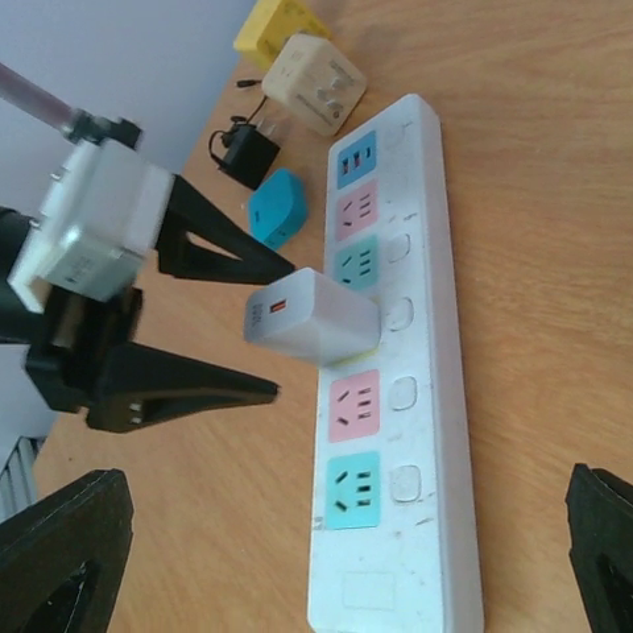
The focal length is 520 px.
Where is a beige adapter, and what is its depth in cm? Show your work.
Pixel: (315, 82)
Edge pixels: (279, 55), (352, 109)
Size in pixels = √((352 − 279)² + (109 − 55)²) = 91 px
Physical size ≈ 7.3 cm
Depth = focal length × physical size / size in pixels = 520 × 7.3 / 91 = 41.7 cm
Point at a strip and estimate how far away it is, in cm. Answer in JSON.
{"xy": [417, 317], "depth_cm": 25.7}
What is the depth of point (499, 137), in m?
0.303
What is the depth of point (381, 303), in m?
0.277
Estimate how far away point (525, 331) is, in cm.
24.7
